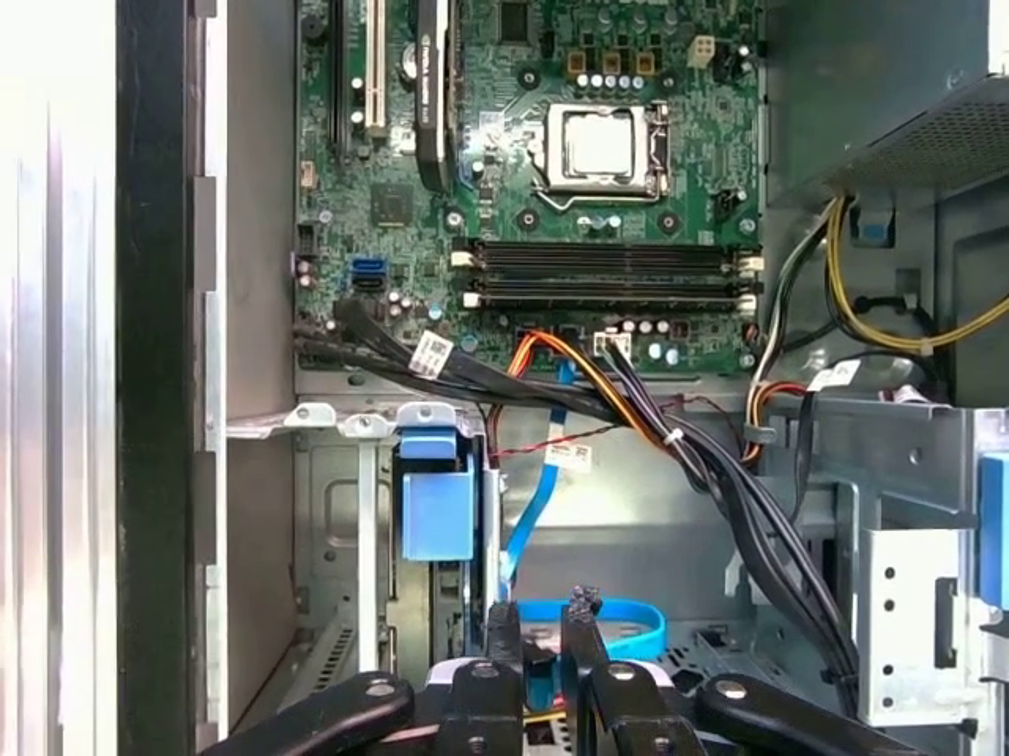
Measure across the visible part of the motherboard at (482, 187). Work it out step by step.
Physical size: about 24.1 cm
Edges: (300, 187), (759, 187)
Size in pixels = 759 - 300 = 459 px
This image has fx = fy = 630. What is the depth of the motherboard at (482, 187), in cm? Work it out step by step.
Distance = focal length * physical size / size in pixels = 630 * 24.1 / 459 = 33.1 cm
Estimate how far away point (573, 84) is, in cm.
32.7
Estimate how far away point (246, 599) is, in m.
0.254
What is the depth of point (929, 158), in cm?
26.7
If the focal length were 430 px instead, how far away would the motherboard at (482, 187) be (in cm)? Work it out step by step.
Distance = focal length * physical size / size in pixels = 430 * 24.1 / 459 = 22.6 cm
